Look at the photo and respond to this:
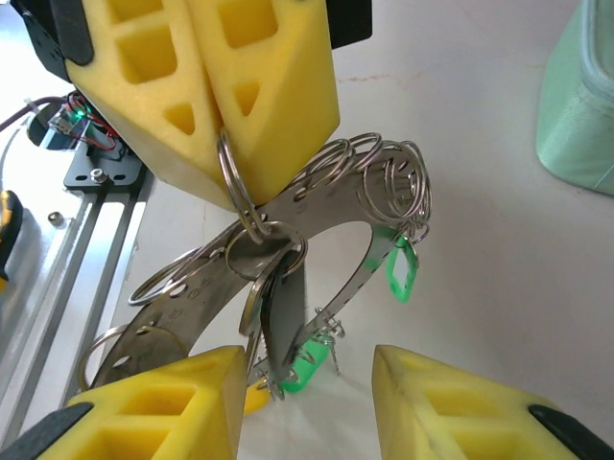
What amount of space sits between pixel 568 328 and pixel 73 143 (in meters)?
0.46

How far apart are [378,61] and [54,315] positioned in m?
0.41

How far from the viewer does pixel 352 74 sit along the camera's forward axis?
42.3cm

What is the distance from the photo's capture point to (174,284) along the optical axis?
96mm

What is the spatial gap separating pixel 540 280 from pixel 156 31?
0.30 m

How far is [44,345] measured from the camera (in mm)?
262

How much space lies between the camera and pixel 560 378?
0.791 ft

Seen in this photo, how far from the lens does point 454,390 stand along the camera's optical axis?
7.1cm

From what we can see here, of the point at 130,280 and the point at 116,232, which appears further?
the point at 116,232

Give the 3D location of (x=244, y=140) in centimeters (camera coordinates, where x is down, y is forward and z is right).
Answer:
(-1.5, 6.5, -1.1)

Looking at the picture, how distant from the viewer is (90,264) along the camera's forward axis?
298 millimetres

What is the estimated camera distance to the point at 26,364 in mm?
255

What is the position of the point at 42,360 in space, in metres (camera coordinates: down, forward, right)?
(0.090, 0.257, -0.181)

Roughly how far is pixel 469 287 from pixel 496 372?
60 millimetres

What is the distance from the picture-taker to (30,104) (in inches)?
15.49

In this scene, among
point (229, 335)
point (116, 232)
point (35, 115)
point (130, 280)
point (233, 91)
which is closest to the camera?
point (233, 91)

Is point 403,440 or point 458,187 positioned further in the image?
point 458,187
